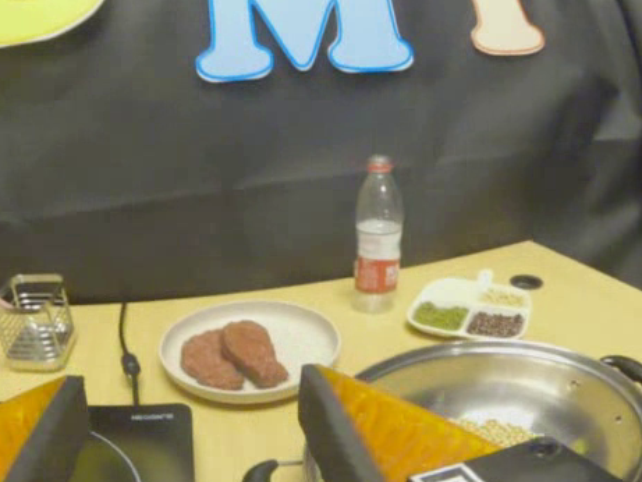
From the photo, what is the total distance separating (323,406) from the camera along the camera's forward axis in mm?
133

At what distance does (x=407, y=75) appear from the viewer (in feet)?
2.340

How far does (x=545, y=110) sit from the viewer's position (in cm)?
81.3

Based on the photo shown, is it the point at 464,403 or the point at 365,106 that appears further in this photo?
the point at 365,106

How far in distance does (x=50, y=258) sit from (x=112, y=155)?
0.730 feet

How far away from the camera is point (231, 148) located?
65.8cm

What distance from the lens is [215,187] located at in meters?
0.672

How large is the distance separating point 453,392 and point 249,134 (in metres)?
0.499

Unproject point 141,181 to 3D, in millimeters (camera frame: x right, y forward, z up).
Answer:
(-270, 626, 100)

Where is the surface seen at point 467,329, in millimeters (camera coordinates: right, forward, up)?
(196, 551, -131)

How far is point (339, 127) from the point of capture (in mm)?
703

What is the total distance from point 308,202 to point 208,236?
176mm

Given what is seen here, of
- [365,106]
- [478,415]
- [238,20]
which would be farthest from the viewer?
[365,106]

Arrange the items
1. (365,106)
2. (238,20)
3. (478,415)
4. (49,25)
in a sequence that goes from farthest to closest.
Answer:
(365,106) → (238,20) → (49,25) → (478,415)

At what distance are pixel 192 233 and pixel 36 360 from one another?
33.3 cm

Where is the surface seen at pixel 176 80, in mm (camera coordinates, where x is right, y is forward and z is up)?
(-205, 590, 270)

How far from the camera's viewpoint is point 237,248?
2.379 ft

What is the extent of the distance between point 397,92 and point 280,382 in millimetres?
542

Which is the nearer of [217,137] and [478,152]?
[217,137]

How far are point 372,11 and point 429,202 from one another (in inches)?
15.18

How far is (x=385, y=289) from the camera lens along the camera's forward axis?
63.0 centimetres

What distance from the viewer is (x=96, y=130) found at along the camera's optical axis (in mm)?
571
